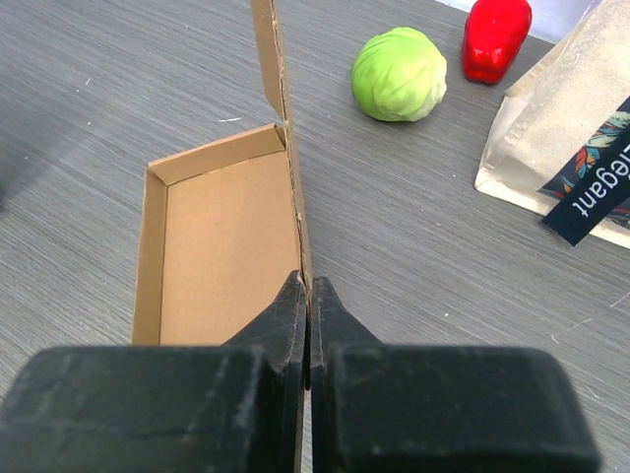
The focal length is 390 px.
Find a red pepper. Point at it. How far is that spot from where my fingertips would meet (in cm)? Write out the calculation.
Where the fingertips would meet: pixel (309, 282), depth ≈ 14.9 cm
Red pepper: pixel (497, 24), depth ≈ 42.5 cm
Ahead = object depth − fingertip depth = 42.5 − 14.9 = 27.6 cm
Right of the fingertips ≈ 20.5 cm
Down from the fingertips ≈ -25.4 cm
Straight-line distance = √(ahead² + right² + down²) = √(27.6² + 20.5² + (-25.4)²) = 42.7 cm
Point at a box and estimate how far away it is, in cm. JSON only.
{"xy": [223, 236], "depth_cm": 34.1}
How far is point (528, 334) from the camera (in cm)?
33.8
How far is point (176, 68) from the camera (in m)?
0.47
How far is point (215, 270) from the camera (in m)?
0.33
